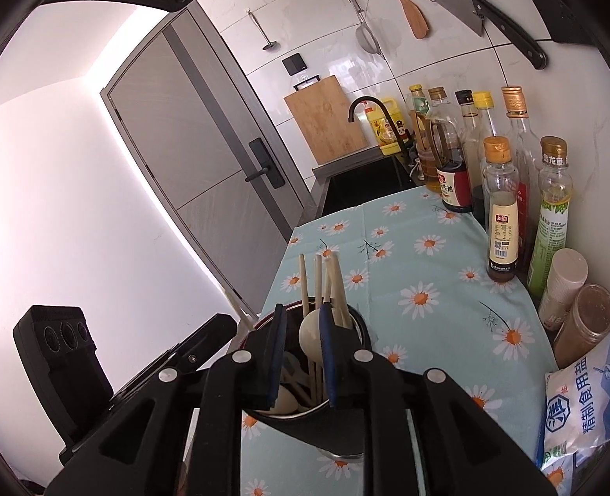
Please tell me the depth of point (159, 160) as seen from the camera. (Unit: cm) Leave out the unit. 123.1
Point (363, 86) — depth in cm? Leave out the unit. 85.4
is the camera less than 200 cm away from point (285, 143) Yes.
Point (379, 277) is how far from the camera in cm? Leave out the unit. 41.0
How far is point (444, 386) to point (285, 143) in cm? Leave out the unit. 117.0
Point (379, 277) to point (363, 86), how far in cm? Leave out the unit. 88.4
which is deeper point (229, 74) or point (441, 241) point (229, 74)
